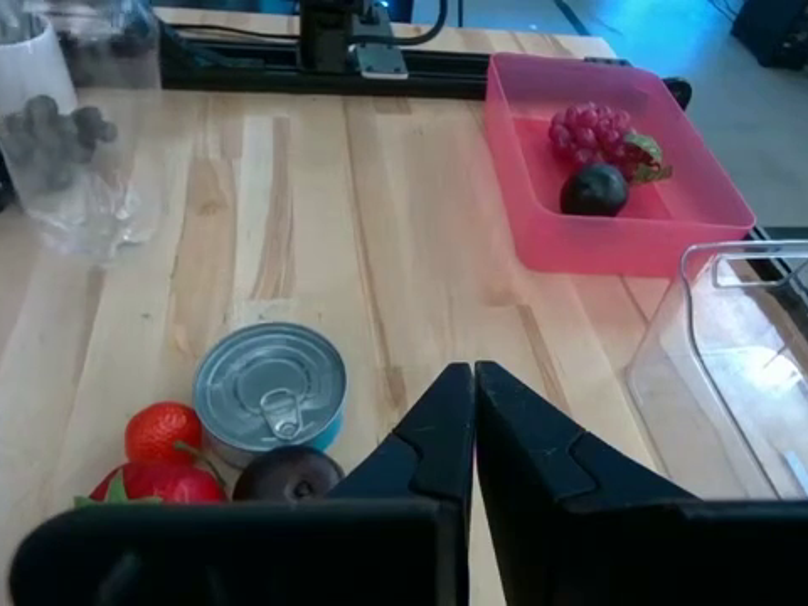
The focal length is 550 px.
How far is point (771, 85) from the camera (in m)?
2.874
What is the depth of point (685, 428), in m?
0.373
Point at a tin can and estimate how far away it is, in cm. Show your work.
Pixel: (270, 388)
Edge pixels: (192, 402), (344, 370)
Apparent span = sqrt((344 - 192)^2 + (402 - 370)^2) = 155 px
True span: about 8.5 cm
Distance = focal length * true span / apparent span = 550 * 8.5 / 155 = 30.2 cm
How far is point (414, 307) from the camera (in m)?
0.409
